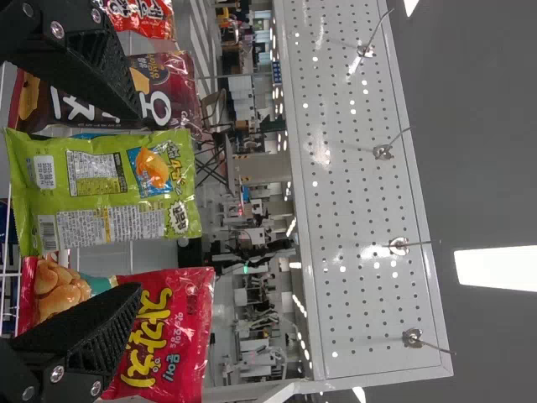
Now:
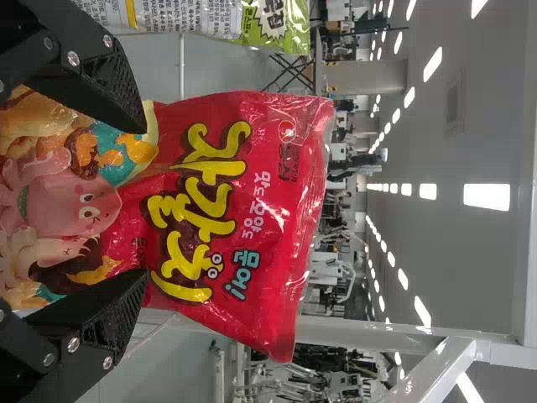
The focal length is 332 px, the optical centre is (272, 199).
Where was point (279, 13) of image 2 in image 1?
[183, 221]
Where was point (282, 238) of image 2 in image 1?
[191, 344]
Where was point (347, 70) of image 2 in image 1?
[258, 162]
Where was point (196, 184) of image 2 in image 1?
[146, 324]
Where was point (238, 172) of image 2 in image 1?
[167, 315]
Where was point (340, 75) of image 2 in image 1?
[251, 167]
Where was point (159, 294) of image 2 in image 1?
[126, 387]
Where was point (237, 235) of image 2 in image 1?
[168, 347]
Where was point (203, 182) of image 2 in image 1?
[150, 323]
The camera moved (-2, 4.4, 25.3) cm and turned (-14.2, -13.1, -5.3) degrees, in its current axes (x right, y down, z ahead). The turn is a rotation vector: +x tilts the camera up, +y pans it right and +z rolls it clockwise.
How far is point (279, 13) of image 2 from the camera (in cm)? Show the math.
Same point in image 1: (183, 221)
Lens distortion: small
Corrected for the turn = (183, 221) rotated by (14.2, 13.1, 5.3) degrees = (263, 134)
Disparity in y = 134 − 13 = 121 px
Pixels from centre = 134 − 199 = -65 px
Depth = (focal length × move down − pixels from centre × move ahead) ÷ disparity = (332 × 4.4 − (-65) × 25.3) ÷ 121 = (1460.8 − (-1644.5)) ÷ 121 = 3105.3 ÷ 121 = 25.7 cm
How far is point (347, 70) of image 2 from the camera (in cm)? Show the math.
Same point in image 1: (258, 162)
Lens distortion: small
Corrected for the turn = (258, 162) rotated by (14.2, 13.1, 5.3) degrees = (344, 75)
Disparity in y = 75 − 70 = 5 px, too small to triangulate
Estimated depth ≈ 601.5 cm
